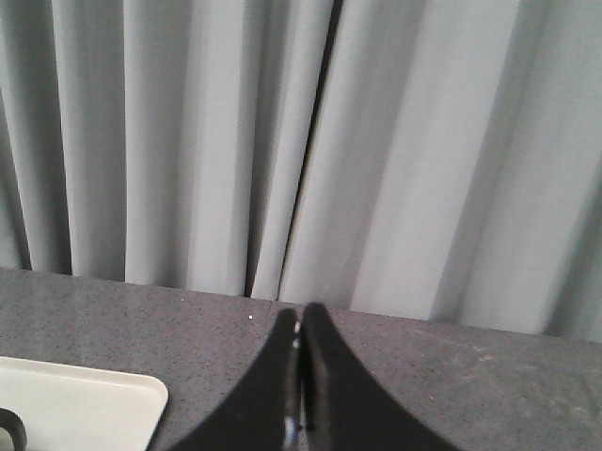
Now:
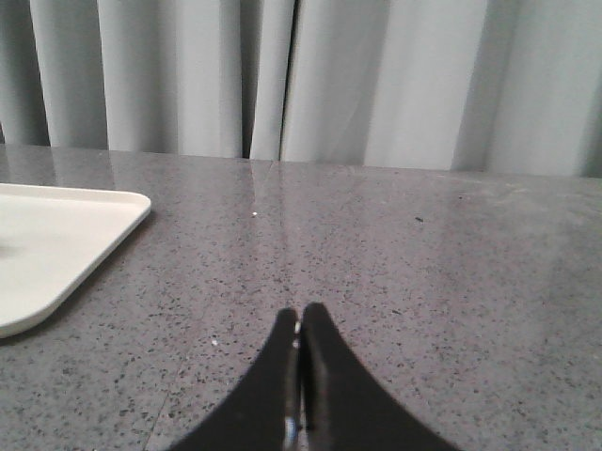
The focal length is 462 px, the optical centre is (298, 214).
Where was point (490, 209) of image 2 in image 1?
[455, 393]
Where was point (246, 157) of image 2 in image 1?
[248, 296]
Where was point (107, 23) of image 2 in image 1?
[135, 184]
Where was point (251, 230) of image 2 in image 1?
hidden
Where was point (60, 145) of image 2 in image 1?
[81, 273]
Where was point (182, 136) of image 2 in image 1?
[192, 271]
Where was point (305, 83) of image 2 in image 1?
[305, 243]
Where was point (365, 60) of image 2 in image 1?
[359, 222]
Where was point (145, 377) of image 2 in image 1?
out of view
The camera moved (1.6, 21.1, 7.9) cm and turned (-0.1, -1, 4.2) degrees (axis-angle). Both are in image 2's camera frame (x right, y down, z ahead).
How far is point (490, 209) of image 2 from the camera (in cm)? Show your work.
Match in image 1: (455, 393)
Lens distortion: small
Corrected for the turn = (455, 393) rotated by (0.1, 1, -4.2) degrees = (477, 381)
Parallax in y = 381 − 209 = 172 px
Pixels from centre = 381 − 214 = 167 px
Depth = (focal length × move down − pixels from centre × move ahead) / parallax = (462 × 21.1 − 167 × 7.9) / 172 = (9748.2 − 1319.3) / 172 = 8428.9 / 172 = 49.0 cm
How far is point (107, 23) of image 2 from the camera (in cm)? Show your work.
Match in image 1: (135, 184)
Lens distortion: small
Corrected for the turn = (135, 184) rotated by (0.1, 1, -4.2) degrees = (142, 195)
Parallax in y = 195 − 23 = 172 px
Pixels from centre = 195 − 214 = -19 px
Depth = (focal length × move down − pixels from centre × move ahead) / parallax = (462 × 21.1 − (-19) × 7.9) / 172 = (9748.2 − (-150.1)) / 172 = 9898.3 / 172 = 57.5 cm
